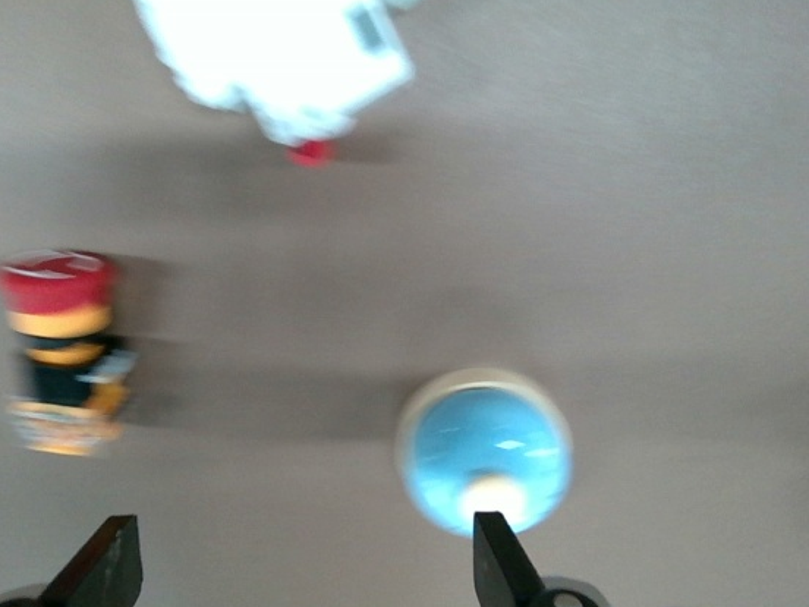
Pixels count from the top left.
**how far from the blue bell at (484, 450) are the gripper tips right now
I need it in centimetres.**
Roughly 7.2 cm

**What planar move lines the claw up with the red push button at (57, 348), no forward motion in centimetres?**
Left by 9.6 cm, then up by 4.2 cm

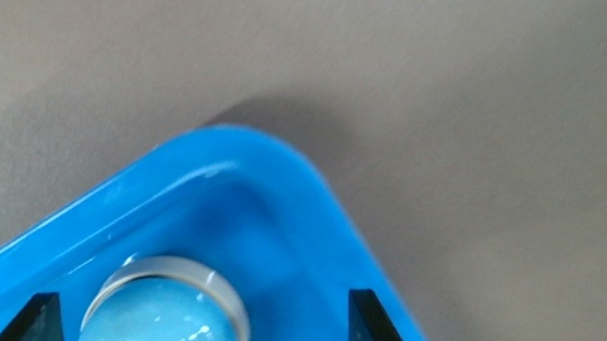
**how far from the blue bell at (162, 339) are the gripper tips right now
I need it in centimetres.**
Roughly 1.8 cm

